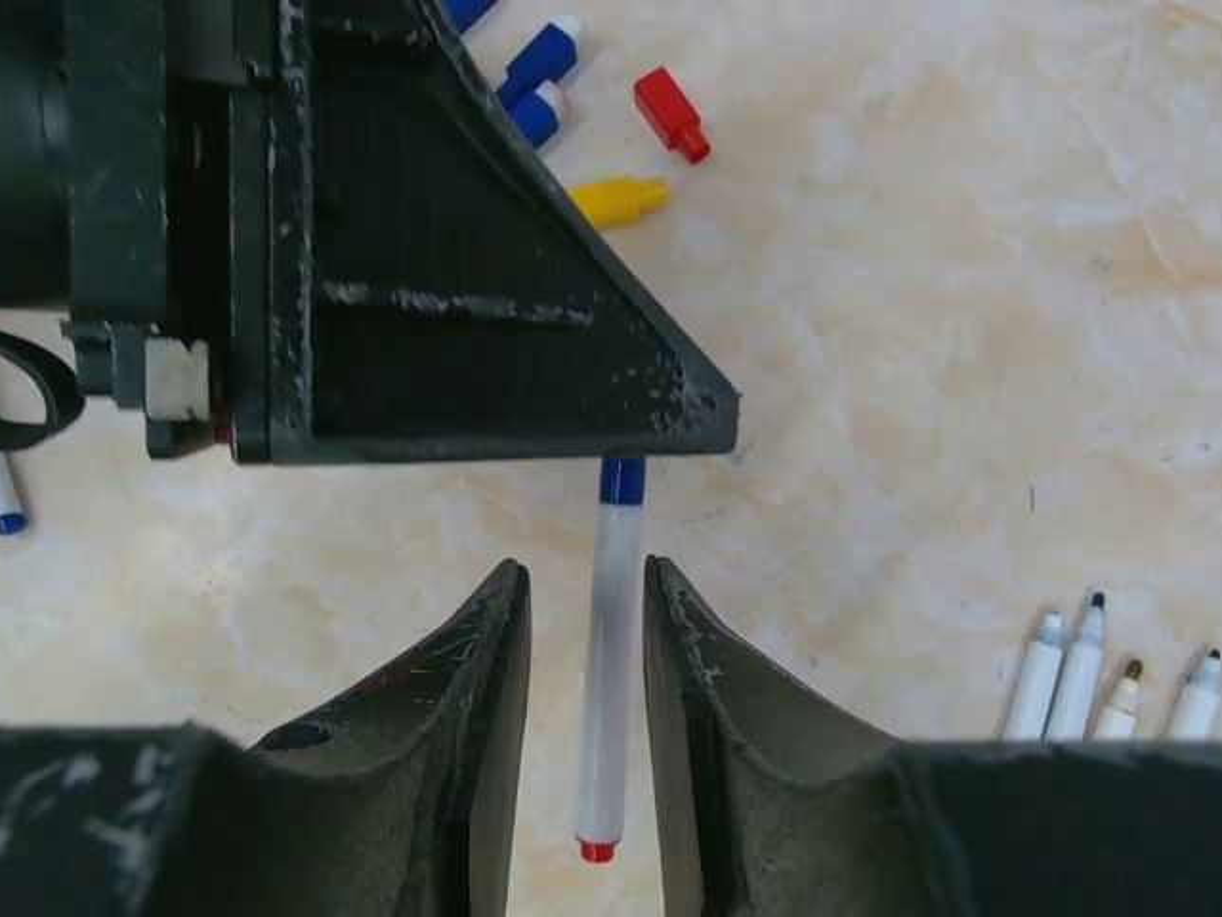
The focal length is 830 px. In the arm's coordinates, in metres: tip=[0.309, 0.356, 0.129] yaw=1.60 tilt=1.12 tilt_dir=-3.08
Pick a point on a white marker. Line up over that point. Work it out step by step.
White marker: at (1039, 669)
Where the gripper would land: (591, 583)
Error right in the image ~ 0.124 m
Error up in the image ~ -0.016 m
Image right, in the arm's axes = (cos(yaw), sin(yaw)) = (cos(1.60), sin(1.60)) = (-0.029, 1.000)
Image up, in the arm's axes = (-sin(yaw), cos(yaw)) = (-1.000, -0.029)
Move = error right * image right + error up * image up = 0.124 * (-0.029, 1.000) + (-0.016) * (-1.000, -0.029) = (0.012, 0.124) m
New position = tip + move = (0.309, 0.356) + (0.012, 0.124) = (0.321, 0.480) m
Length of the move = sqrt(0.012**2 + 0.124**2) = 0.125 m
Lined up before the move (within 0.02 m)? 0.125 >= 0.02, so no
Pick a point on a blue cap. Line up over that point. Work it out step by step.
Blue cap: at (623, 472)
Where the gripper would land: (591, 583)
Error right in the image ~ 0.007 m
Error up in the image ~ 0.020 m
Image right, in the arm's axes = (cos(yaw), sin(yaw)) = (cos(1.60), sin(1.60)) = (-0.029, 1.000)
Image up, in the arm's axes = (-sin(yaw), cos(yaw)) = (-1.000, -0.029)
Move = error right * image right + error up * image up = 0.007 * (-0.029, 1.000) + 0.020 * (-1.000, -0.029) = (-0.020, 0.006) m
New position = tip + move = (0.309, 0.356) + (-0.020, 0.006) = (0.289, 0.362) m
Length of the move = sqrt((-0.020)**2 + 0.006**2) = 0.021 m
Lined up before the move (within 0.02 m)? 0.021 >= 0.02, so no
